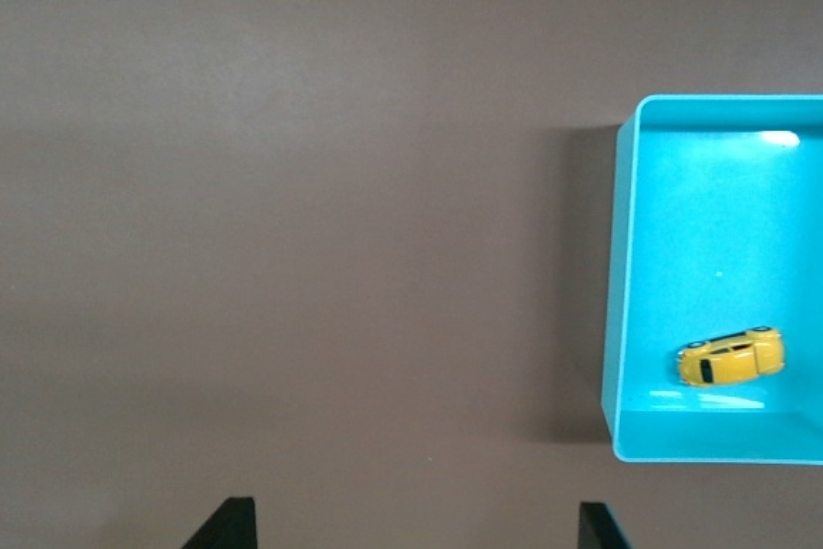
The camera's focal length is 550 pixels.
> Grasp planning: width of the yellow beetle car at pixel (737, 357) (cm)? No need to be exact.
Best guess: 5 centimeters.
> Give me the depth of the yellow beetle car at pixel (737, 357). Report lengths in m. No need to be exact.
Maybe 0.54 meters.
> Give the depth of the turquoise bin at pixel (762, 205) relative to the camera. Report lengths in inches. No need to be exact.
22 inches or so.
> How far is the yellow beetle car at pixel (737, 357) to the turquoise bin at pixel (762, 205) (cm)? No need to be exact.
Straight line: 15 centimeters.
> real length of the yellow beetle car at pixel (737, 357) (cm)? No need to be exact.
Estimated 10 centimeters.
